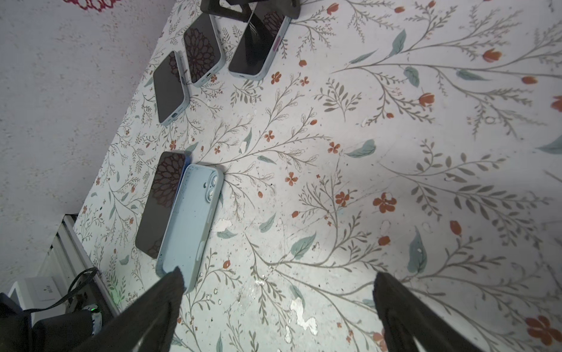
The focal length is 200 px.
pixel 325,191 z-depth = 20.0 cm
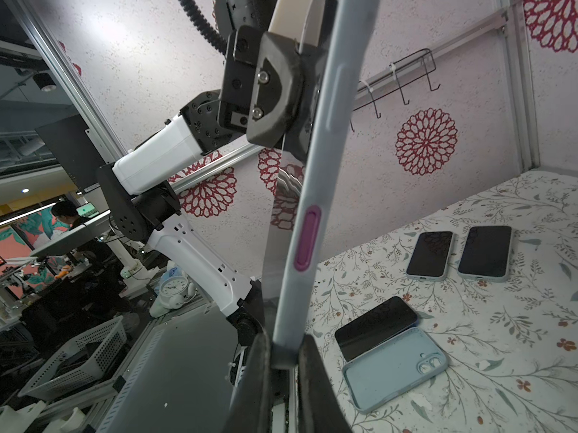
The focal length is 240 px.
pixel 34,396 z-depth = 96.1 cm
